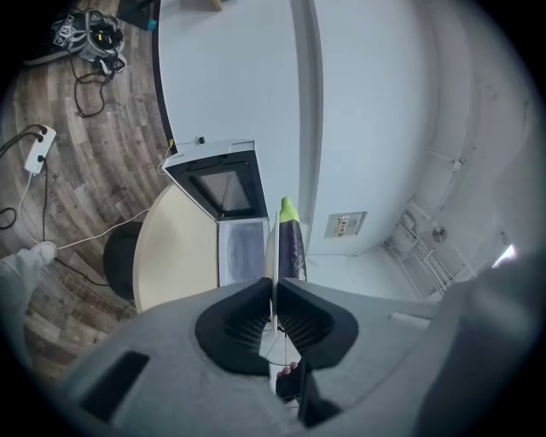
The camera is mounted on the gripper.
farther from camera (the spot at (x=368, y=234) vs the spot at (x=366, y=185)): the spot at (x=368, y=234)
the spot at (x=371, y=256) depth from viewpoint: 1.98 m
range to the spot at (x=304, y=196): 1.48 m
